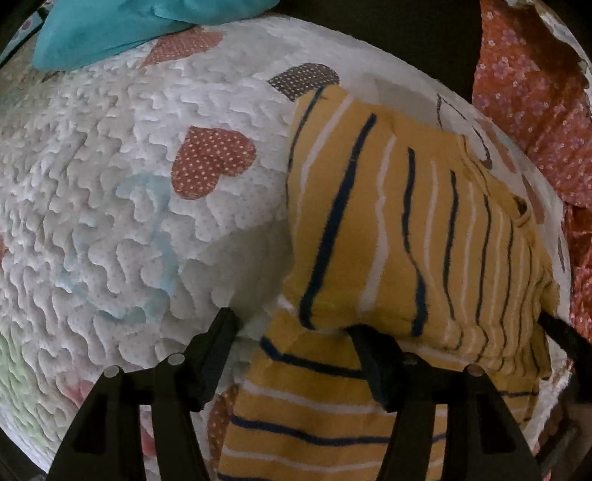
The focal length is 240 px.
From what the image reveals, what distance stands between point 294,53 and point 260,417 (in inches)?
11.90

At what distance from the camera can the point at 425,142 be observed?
166 millimetres

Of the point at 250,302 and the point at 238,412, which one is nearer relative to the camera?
the point at 238,412

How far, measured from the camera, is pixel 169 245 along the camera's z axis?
12.1 centimetres

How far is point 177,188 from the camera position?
0.13 meters

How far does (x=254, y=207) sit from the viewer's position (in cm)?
13.9

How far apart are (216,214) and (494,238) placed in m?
0.21

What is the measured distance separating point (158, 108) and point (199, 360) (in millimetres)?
185

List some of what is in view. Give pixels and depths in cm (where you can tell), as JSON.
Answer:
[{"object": "heart quilt", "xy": [122, 192], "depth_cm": 12.3}, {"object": "yellow striped garment", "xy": [403, 231]}]

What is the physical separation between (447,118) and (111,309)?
367 millimetres

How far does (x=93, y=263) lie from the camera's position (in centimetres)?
10.5

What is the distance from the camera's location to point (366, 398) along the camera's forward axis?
0.323 feet

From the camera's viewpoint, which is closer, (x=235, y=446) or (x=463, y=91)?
(x=235, y=446)

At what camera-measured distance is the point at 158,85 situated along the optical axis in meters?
0.15

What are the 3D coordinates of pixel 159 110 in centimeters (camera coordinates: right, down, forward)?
(-10.9, -10.7, 14.6)

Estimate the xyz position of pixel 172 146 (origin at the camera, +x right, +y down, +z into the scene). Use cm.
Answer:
(-8.6, -6.7, 14.1)

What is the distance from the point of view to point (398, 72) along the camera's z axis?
0.759ft

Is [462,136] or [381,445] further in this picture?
[462,136]
